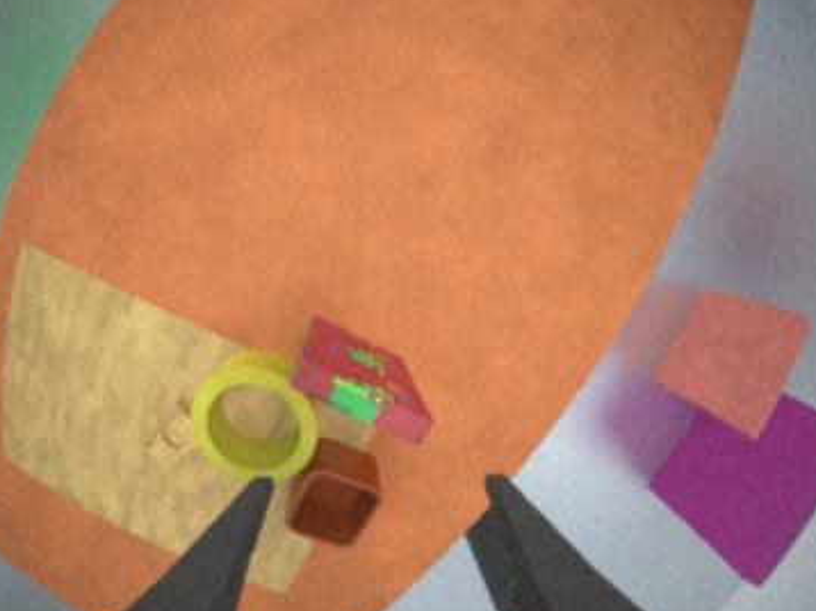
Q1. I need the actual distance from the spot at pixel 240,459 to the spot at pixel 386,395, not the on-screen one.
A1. 16.2 centimetres

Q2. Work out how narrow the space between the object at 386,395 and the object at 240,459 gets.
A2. 2.6 centimetres

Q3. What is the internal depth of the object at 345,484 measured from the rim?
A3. 5.1 centimetres

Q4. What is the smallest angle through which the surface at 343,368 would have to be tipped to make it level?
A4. 89°

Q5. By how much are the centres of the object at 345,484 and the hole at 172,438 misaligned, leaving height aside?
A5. 15.3 centimetres

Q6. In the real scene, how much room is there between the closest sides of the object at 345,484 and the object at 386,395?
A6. 7.8 centimetres

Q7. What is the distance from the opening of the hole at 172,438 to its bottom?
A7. 0.9 centimetres

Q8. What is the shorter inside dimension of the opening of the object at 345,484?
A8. 5.8 centimetres

